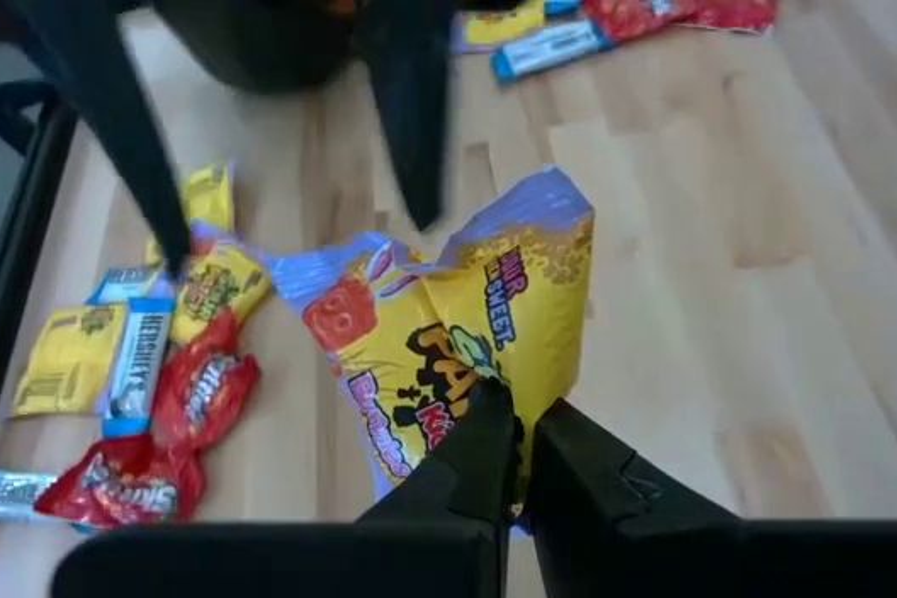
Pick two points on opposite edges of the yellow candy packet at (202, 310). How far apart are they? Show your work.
Actual size: about 7.5 cm
Opposite edges: (176, 342), (249, 255)
Size in pixels = sqrt((249 - 176)^2 + (342 - 255)^2) = 114 px
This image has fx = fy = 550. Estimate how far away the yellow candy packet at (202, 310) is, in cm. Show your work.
Depth = focal length * actual size / size in pixels = 550 * 7.5 / 114 = 36.2 cm
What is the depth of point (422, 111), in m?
0.121
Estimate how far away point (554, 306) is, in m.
0.089
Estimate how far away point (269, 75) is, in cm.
43.4
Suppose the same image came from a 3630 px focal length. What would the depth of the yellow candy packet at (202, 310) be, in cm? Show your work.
Depth = focal length * actual size / size in pixels = 3630 * 7.5 / 114 = 238.8 cm
